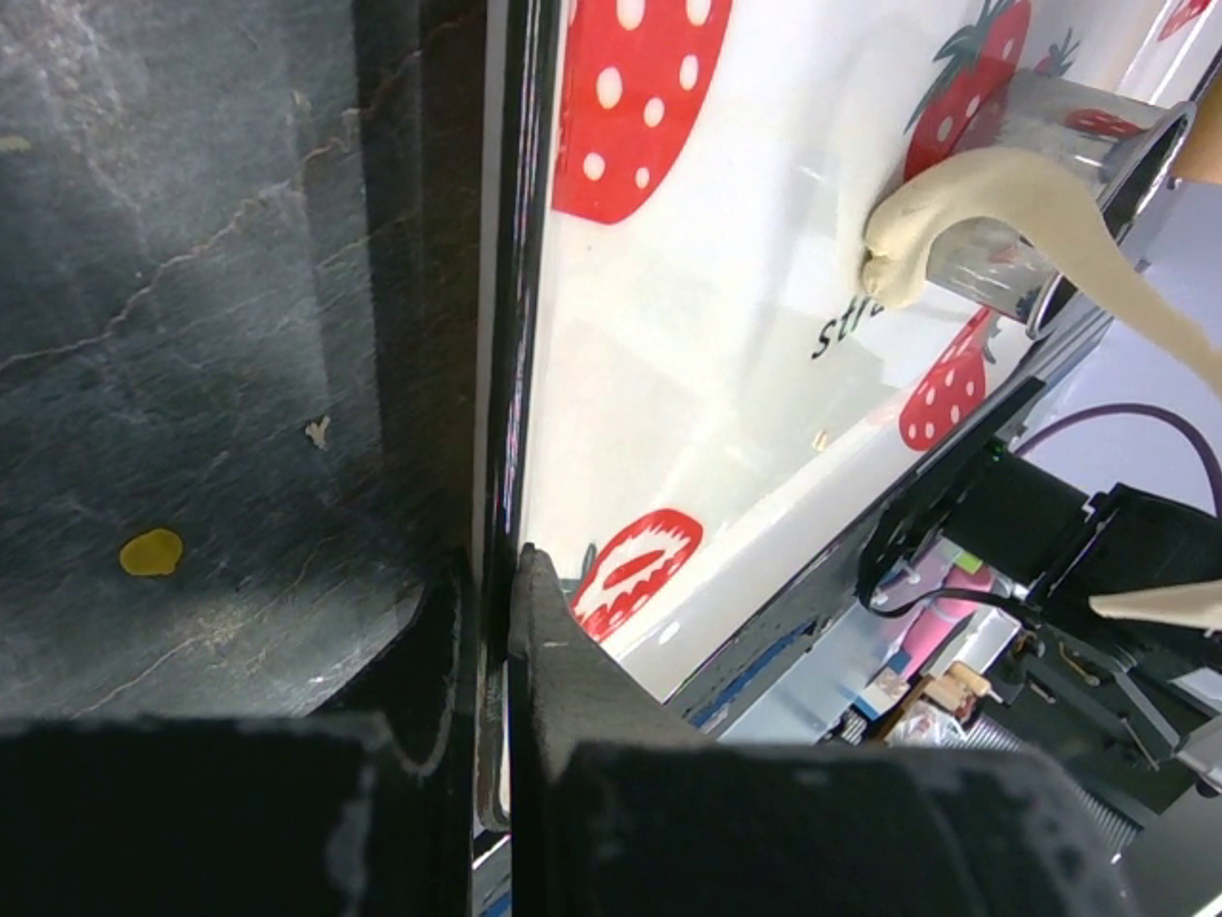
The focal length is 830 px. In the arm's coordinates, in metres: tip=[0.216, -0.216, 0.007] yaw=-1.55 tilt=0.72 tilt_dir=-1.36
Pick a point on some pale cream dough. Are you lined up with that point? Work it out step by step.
Pale cream dough: pixel (995, 182)
Going straight down, the gripper lands at: (478, 549)
Error right in the image ≈ 0.142 m
Error up in the image ≈ 0.034 m
Image right, in the arm's axes = (cos(yaw), sin(yaw)) = (cos(-1.55), sin(-1.55)) = (0.021, -1.000)
Image up, in the arm's axes = (-sin(yaw), cos(yaw)) = (1.000, 0.021)
Move = error right · image right + error up · image up = 0.142 · (0.021, -1.000) + 0.034 · (1.000, 0.021) = (0.037, -0.141) m
New position = tip + move = (0.216, -0.216) + (0.037, -0.141) = (0.253, -0.357) m
Distance to move = √(0.037² + (-0.141)²) = 0.146 m
Lined up (within 0.02 m)? 0.146 ≥ 0.02, so no
